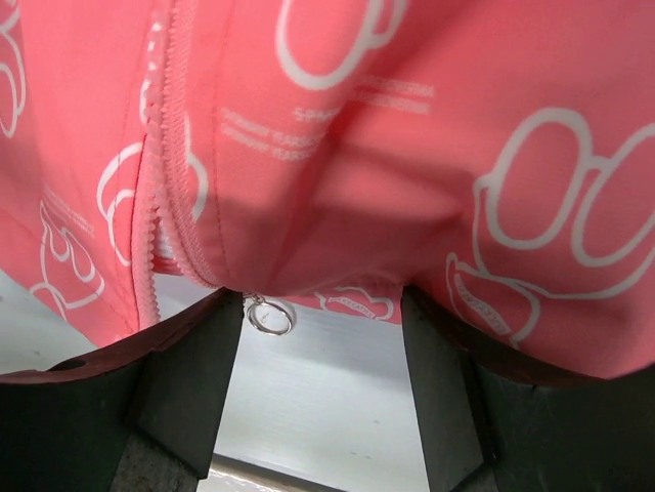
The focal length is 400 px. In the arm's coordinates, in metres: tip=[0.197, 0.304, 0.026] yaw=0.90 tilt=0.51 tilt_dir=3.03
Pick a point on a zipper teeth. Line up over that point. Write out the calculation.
Zipper teeth: pixel (166, 154)
Spot straight below the gripper: (320, 294)
Error right in the image ≈ -0.024 m
Error up in the image ≈ 0.060 m
Image right, in the arm's axes = (cos(yaw), sin(yaw)) = (cos(0.90), sin(0.90)) = (0.622, 0.783)
Image up, in the arm's axes = (-sin(yaw), cos(yaw)) = (-0.783, 0.622)
Move = error right × image right + error up × image up = -0.024 × (0.622, 0.783) + 0.060 × (-0.783, 0.622) = (-0.062, 0.019) m
New position = tip + move = (0.197, 0.304) + (-0.062, 0.019) = (0.135, 0.323) m
Length of the move = √((-0.062)² + 0.019²) = 0.065 m
Lined up before moving (within 0.02 m)? 0.065 ≥ 0.02, so no
